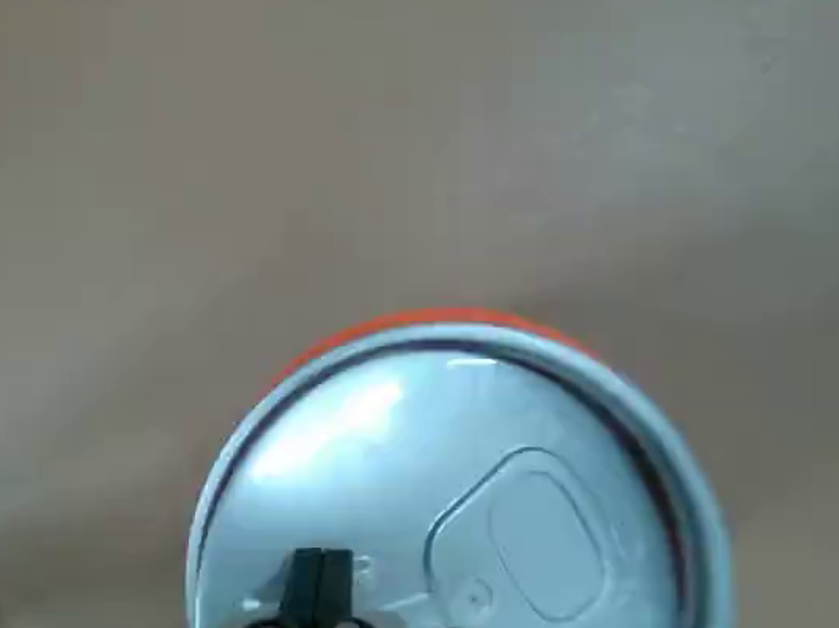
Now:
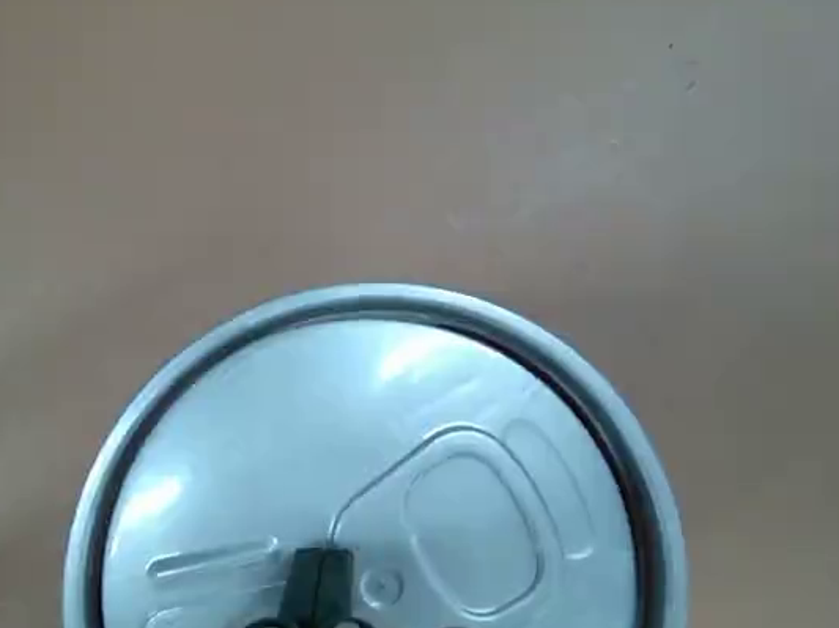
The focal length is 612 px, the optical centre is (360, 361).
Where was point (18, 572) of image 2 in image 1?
[129, 552]
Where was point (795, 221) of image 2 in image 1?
out of view
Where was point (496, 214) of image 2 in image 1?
[555, 217]
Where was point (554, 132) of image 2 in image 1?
[613, 132]
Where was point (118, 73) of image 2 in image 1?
[194, 99]
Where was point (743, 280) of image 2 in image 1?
[811, 273]
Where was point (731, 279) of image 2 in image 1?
[797, 272]
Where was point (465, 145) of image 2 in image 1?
[523, 150]
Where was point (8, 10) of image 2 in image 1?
[95, 47]
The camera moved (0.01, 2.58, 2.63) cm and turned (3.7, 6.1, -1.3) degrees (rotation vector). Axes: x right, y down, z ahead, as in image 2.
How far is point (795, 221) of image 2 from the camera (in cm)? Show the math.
Match in image 1: out of view, so can't triangulate
Depth ≈ 36.6 cm
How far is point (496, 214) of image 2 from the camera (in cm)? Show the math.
Match in image 1: (555, 217)
Lens distortion: small
Corrected for the turn = (555, 217) rotated by (-3.7, -6.1, 1.3) degrees = (486, 265)
Shift in y = 265 − 214 = 51 px
Pixels from centre = 265 − 361 = -96 px
Depth = (focal length × move down − pixels from centre × move ahead) / shift = (612 × 2.58 − (-96) × 2.63) / 51 = (1578.96 − (-252.48)) / 51 = 1831.44 / 51 = 35.9 cm
